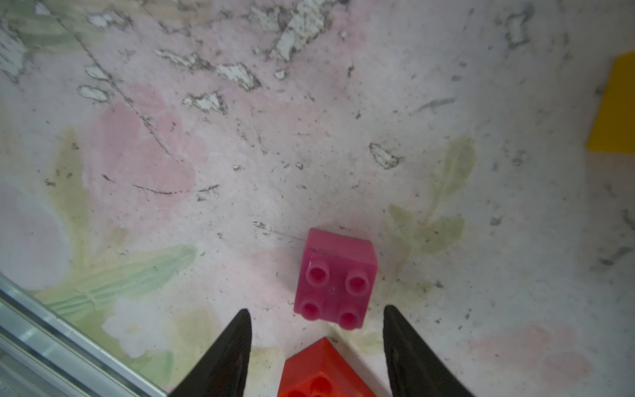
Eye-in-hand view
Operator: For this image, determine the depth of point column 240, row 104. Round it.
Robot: 10 centimetres.
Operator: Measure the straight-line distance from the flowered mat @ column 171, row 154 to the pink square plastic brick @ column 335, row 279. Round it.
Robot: 10 centimetres.
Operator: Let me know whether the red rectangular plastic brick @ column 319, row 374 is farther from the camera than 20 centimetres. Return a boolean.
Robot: False
